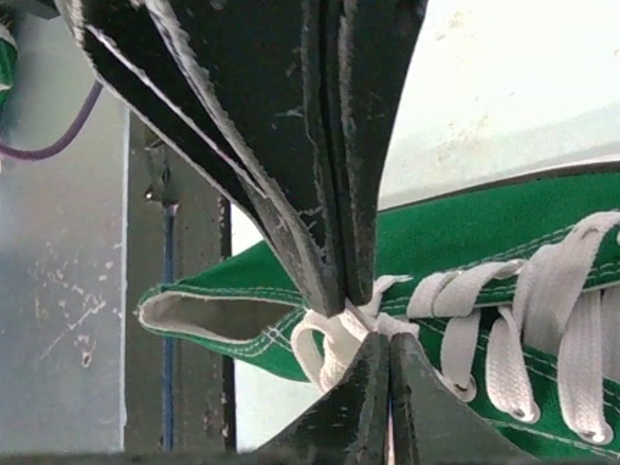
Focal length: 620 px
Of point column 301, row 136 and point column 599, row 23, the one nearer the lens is point column 301, row 136.
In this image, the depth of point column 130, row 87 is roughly one hundred thirty-seven millimetres.
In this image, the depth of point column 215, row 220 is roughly three hundred sixty-seven millimetres.
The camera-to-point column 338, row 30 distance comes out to ninety-two millimetres.
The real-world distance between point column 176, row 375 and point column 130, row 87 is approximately two hundred seventy-three millimetres.
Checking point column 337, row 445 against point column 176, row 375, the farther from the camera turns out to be point column 176, row 375.
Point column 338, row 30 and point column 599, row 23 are one hundred forty-four millimetres apart.
